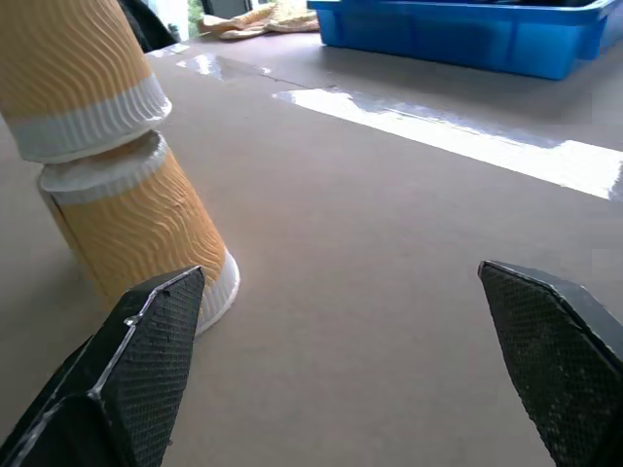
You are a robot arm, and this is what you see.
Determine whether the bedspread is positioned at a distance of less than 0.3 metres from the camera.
I can't tell, because I don't see any bedspread.
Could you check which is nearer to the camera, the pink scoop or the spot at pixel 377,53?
I can't tell, because I don't see any pink scoop.
Is it the top cup or the spot at pixel 131,440 that's farther from the camera?
The top cup
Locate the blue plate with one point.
I don't see any blue plate in this image.
